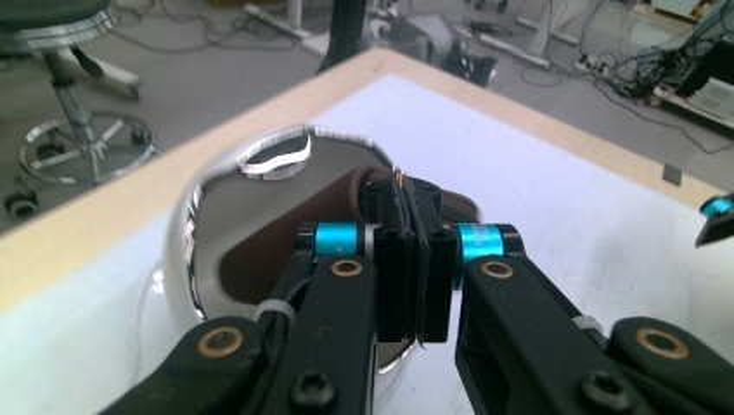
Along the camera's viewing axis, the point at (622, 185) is 0.41 m out.
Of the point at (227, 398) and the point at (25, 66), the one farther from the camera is the point at (25, 66).
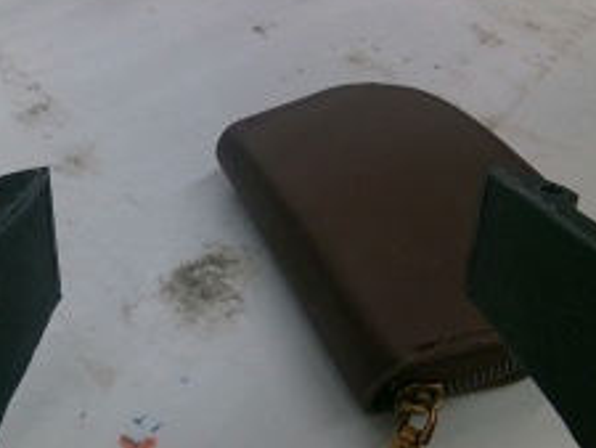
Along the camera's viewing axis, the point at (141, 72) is 0.25 m out.
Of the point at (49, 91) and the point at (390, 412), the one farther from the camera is the point at (49, 91).
